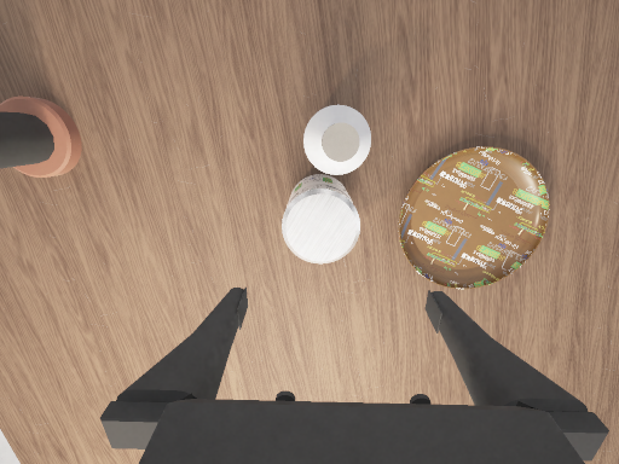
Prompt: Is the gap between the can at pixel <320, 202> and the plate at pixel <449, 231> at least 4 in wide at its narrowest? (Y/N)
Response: N.

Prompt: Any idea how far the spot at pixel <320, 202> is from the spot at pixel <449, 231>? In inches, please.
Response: 8 in.

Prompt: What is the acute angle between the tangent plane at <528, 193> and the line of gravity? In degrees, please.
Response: 61°.

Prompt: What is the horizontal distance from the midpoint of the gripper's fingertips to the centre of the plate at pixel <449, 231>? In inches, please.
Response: 7 in.

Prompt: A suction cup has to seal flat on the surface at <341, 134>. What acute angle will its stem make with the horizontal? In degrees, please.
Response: 90°.

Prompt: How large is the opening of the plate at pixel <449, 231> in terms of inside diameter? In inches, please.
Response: 7 in.

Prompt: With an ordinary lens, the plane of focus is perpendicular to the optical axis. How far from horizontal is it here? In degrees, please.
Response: 18°.

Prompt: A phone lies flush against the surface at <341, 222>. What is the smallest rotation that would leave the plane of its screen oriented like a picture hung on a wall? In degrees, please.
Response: 90°.

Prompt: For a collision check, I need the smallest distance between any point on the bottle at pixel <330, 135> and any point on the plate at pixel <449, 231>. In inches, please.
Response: 3 in.

